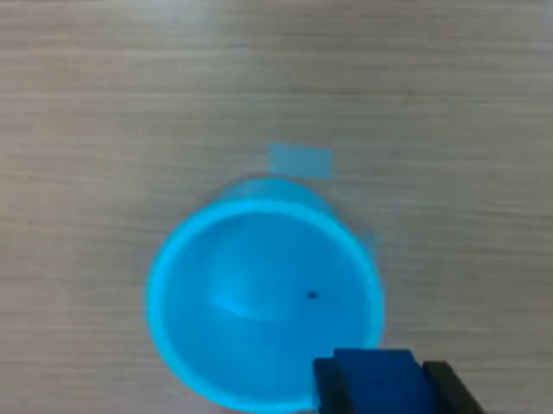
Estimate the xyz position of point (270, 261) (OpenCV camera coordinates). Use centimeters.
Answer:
(-0.3, 3.0, 29.2)

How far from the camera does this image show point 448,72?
0.262m

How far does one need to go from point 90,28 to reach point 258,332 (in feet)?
0.586

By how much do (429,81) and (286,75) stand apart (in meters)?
0.071

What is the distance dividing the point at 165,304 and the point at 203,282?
0.056 m

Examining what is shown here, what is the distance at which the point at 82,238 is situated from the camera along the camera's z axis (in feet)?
0.961

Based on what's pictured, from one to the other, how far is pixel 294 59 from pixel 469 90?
88mm

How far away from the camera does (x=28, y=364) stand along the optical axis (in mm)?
317

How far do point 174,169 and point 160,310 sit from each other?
0.270 feet

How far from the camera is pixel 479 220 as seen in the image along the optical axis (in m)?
0.284

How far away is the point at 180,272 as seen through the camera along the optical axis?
0.245 metres

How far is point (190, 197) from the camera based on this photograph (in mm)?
285

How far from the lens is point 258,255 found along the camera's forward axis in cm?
29.1

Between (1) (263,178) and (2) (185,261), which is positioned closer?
(2) (185,261)

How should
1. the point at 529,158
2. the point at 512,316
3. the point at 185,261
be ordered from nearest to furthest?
1. the point at 185,261
2. the point at 529,158
3. the point at 512,316

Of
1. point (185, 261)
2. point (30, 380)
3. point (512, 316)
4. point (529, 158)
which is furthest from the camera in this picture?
point (30, 380)

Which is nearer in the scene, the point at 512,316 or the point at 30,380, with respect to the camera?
the point at 512,316

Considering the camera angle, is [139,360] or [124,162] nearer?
[124,162]

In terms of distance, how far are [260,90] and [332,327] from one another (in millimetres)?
126

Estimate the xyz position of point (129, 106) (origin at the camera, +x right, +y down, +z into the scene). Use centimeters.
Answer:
(-7.5, -5.2, 27.1)

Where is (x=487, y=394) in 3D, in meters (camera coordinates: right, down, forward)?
(0.125, 0.110, 0.315)

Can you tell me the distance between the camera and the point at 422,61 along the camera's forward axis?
10.28 inches

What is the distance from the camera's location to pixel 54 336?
312 mm
